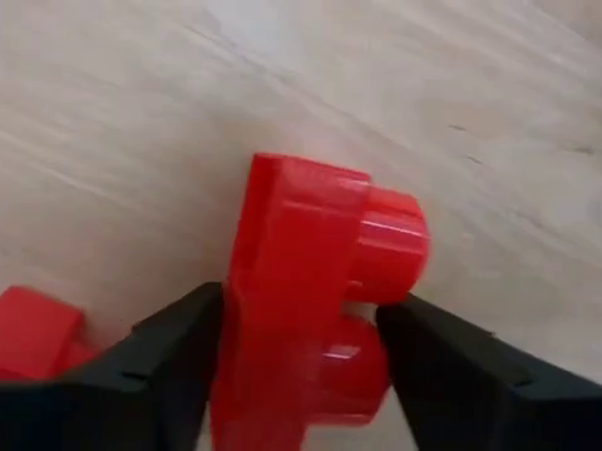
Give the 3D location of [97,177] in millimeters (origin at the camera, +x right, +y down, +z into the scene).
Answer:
(-44, -10, 84)

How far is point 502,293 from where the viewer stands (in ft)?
0.366

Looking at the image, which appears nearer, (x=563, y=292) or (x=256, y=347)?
(x=256, y=347)

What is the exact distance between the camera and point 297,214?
0.074 meters

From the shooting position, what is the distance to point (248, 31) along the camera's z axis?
0.086 meters

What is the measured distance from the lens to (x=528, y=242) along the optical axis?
0.363ft

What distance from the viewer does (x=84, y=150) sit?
8.3 cm

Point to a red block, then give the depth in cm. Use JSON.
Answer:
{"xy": [299, 307], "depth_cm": 7.9}

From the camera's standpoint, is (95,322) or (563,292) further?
(563,292)

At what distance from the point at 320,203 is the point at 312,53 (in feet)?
0.123

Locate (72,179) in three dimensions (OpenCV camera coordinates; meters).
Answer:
(-0.049, -0.010, 0.083)

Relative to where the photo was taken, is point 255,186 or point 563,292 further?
point 563,292

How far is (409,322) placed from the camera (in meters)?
0.088

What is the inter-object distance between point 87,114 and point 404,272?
0.242ft

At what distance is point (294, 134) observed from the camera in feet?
0.302

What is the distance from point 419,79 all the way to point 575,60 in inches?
1.58

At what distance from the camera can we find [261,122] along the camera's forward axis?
90 millimetres
